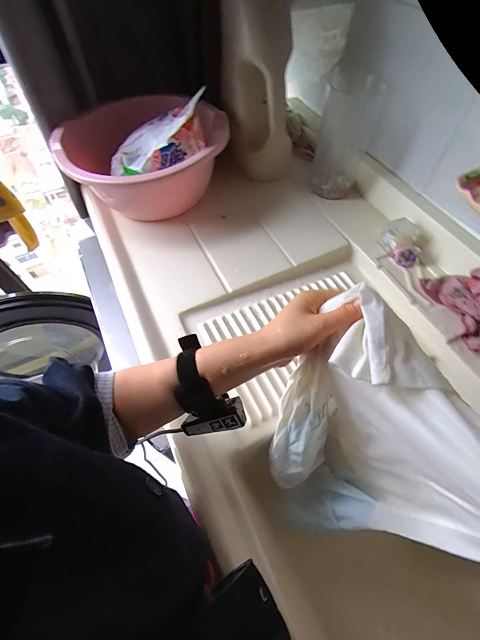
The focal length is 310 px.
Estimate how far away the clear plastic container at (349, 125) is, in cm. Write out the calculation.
Edge pixels: (361, 71), (334, 199)
Actual size ≈ 26.4 cm
Size in the image = √((361 − 334)² + (199 − 71)²) = 131 px
Depth = focal length × actual size / size in the image = 310 × 26.4 / 131 = 62.5 cm
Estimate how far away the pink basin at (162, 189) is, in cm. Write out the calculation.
Edge pixels: (48, 143), (228, 143)
Actual size ≈ 38.8 cm
Size in the image = 228 − 48 = 180 px
Depth = focal length × actual size / size in the image = 310 × 38.8 / 180 = 66.8 cm
